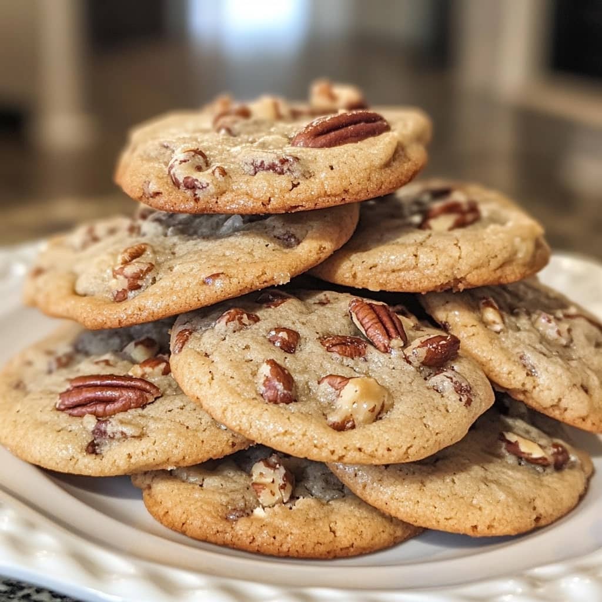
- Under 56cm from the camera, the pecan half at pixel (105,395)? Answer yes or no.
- Yes
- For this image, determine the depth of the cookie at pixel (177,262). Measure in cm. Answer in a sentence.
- The distance from the camera to the cookie at pixel (177,262) is 30.7cm.
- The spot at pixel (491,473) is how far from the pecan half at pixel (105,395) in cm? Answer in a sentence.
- In the real scene, the pecan half at pixel (105,395) and the spot at pixel (491,473) are separated by 10.0cm, point to point.
